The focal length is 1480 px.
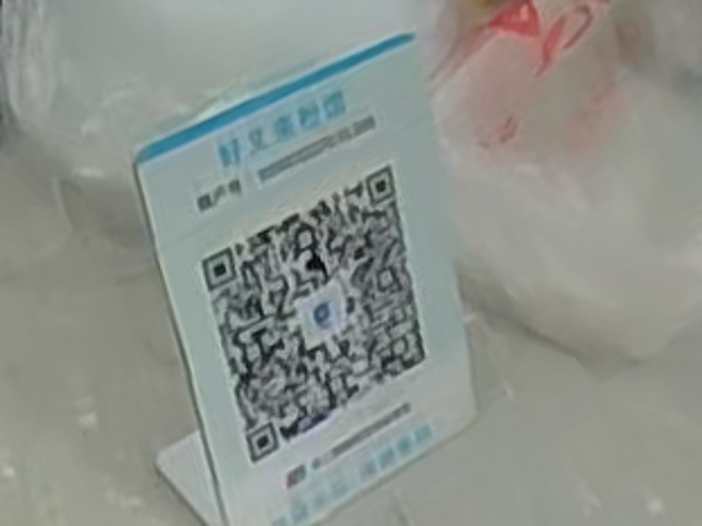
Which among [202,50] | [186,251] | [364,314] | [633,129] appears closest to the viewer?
[186,251]

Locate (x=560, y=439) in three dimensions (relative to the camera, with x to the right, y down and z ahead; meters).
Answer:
(0.082, 0.069, 0.574)

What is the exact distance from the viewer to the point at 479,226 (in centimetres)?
58.8

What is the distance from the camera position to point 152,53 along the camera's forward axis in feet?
1.897

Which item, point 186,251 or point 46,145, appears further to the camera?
point 46,145

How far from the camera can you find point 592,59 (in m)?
0.730

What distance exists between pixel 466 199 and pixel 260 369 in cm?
13.2

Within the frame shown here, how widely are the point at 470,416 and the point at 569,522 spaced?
0.183 ft

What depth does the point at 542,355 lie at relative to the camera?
0.604 metres

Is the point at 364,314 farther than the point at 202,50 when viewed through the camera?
No

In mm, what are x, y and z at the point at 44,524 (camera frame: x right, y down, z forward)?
(-109, 93, 523)

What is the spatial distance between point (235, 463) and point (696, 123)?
0.329m

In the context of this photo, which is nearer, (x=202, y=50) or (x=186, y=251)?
(x=186, y=251)

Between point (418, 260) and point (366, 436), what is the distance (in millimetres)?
67

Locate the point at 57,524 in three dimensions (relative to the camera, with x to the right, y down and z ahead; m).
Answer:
(-0.104, 0.093, 0.523)

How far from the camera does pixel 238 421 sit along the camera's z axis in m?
0.497

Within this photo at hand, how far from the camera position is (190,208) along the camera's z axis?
18.23 inches

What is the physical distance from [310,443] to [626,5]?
0.322 m

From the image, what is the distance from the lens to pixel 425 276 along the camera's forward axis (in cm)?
53.7

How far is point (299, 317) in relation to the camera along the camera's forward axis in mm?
502

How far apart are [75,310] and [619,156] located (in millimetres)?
271

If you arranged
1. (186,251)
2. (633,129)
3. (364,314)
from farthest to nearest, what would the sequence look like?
(633,129) → (364,314) → (186,251)

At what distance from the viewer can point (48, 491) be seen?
1.752ft
